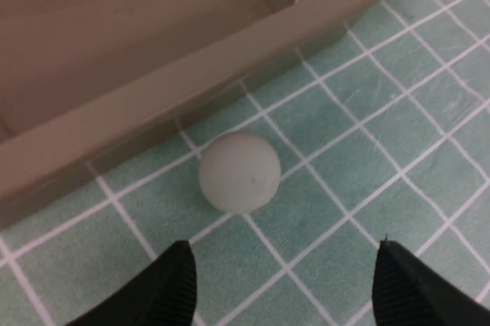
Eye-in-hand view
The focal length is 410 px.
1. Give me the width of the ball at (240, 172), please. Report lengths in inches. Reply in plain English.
Edge to edge, the ball at (240, 172) spans 1.6 in.
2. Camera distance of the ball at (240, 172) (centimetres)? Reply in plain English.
From the lens, the ball at (240, 172) is about 18.0 cm away.
